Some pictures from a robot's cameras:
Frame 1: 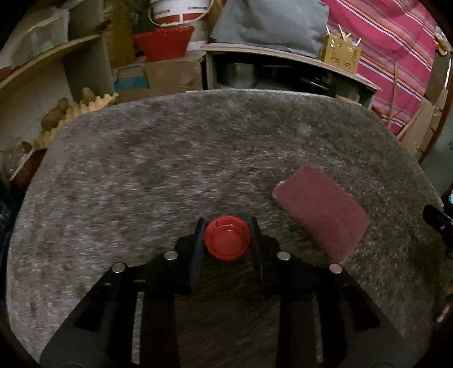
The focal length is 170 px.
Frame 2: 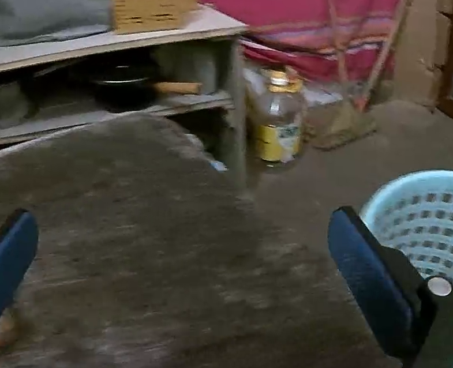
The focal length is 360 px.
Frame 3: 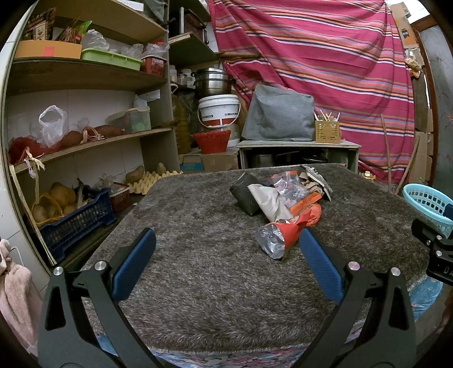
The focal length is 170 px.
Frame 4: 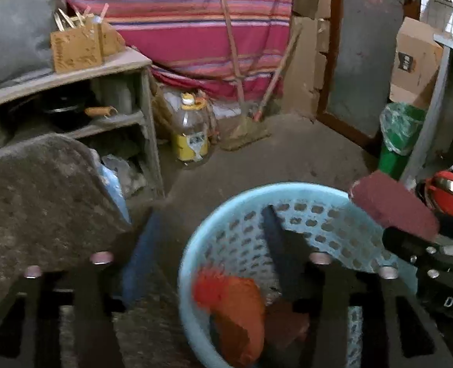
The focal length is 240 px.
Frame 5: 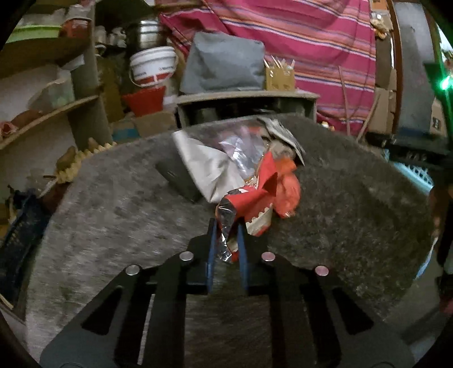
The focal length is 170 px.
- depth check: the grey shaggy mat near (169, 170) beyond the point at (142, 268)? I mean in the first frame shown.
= yes
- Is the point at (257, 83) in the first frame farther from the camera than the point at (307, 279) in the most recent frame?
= yes
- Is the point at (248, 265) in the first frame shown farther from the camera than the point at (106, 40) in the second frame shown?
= no
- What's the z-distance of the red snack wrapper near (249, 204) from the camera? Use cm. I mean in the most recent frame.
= 11.5
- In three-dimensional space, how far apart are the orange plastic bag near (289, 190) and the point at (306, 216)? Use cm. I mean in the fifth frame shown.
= 3.9
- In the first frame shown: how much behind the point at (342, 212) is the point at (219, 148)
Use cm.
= 6.5
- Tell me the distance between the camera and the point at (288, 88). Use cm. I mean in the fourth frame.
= 151.2
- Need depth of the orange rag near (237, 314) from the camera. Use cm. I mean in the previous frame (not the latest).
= 28.3
